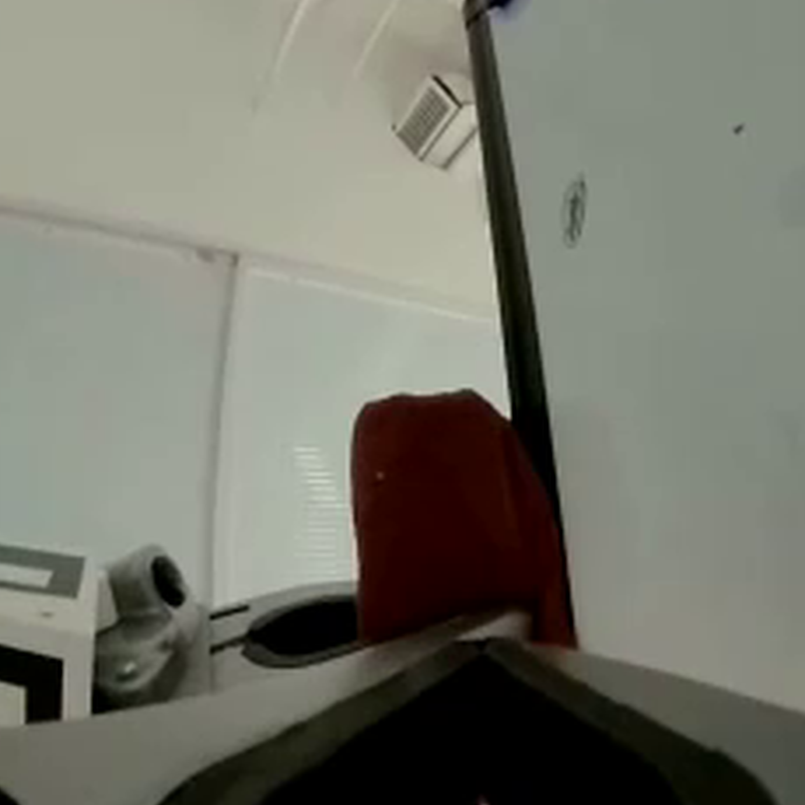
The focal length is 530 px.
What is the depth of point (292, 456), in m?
1.469
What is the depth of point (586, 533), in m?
0.168
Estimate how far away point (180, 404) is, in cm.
134.6
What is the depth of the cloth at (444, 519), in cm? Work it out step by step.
Physical size ≈ 6.7 cm
Edges: (355, 525), (551, 514)
Size in pixels = √((551 - 355)² + (525 - 514)²) = 196 px
Distance = focal length × physical size / size in pixels = 530 × 6.7 / 196 = 18.1 cm
